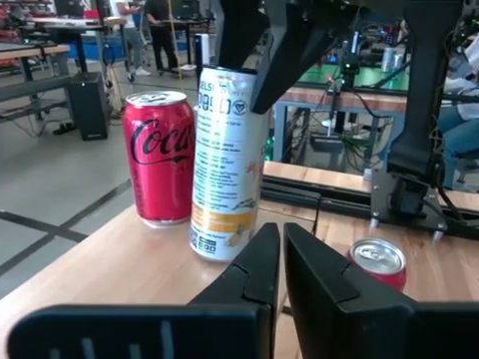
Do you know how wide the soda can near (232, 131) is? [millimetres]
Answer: 53 millimetres.
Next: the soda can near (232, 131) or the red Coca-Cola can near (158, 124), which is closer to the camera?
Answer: The soda can.
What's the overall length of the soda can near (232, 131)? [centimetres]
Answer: 15.6 centimetres.
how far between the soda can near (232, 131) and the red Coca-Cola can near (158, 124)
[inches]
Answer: 3.3 inches.
